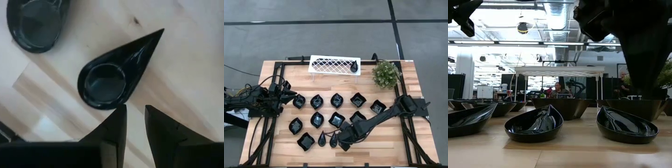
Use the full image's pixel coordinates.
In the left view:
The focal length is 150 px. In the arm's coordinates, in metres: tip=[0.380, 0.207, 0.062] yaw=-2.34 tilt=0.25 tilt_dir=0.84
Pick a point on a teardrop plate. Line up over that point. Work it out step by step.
Teardrop plate: at (111, 79)
Going straight down, the gripper lands at: (143, 89)
Offset right in the image ≈ -0.027 m
Offset up in the image ≈ 0.013 m
Image right, in the arm's axes = (cos(yaw), sin(yaw)) = (cos(-2.34), sin(-2.34)) = (-0.696, -0.718)
Image up, in the arm's axes = (-sin(yaw), cos(yaw)) = (0.718, -0.696)
Move = offset right × image right + offset up × image up = -0.027 × (-0.696, -0.718) + 0.013 × (0.718, -0.696) = (0.028, 0.010) m
Goal = tip + move = (0.380, 0.207) + (0.028, 0.010) = (0.408, 0.217) m
Length of the move = √(0.028² + 0.010²) = 0.030 m
Lined up already (within 0.02 m)? 0.030 ≥ 0.02, so no
